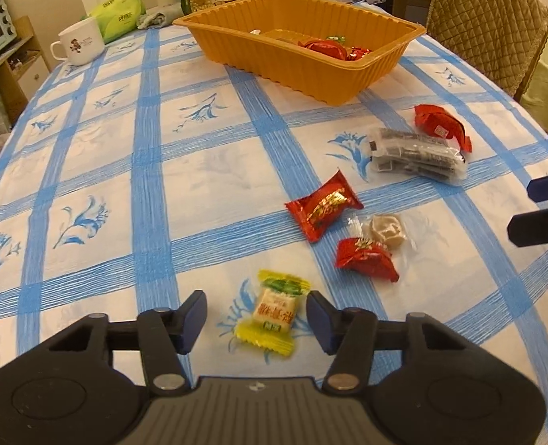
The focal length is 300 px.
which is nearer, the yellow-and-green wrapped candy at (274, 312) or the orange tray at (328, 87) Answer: the yellow-and-green wrapped candy
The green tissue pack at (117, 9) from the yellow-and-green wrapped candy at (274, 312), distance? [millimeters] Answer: ~711 millimeters
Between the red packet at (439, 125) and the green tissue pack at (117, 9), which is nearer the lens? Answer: the red packet
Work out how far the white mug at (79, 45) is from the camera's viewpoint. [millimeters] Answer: ~400 millimeters
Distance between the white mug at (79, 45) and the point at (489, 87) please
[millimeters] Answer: ~717 millimeters
